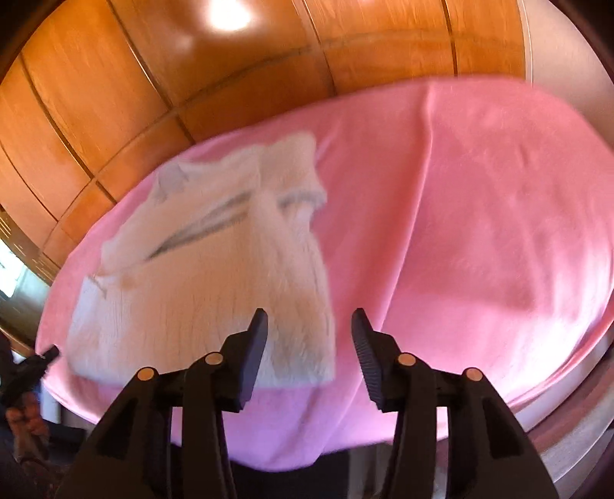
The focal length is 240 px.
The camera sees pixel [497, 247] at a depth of 159 millimetres.
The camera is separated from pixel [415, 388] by 60 millimetres.
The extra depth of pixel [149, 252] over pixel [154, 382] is 216 millimetres.
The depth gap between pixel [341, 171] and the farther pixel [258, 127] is 189 millimetres.
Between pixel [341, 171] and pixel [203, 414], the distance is 277 millimetres.
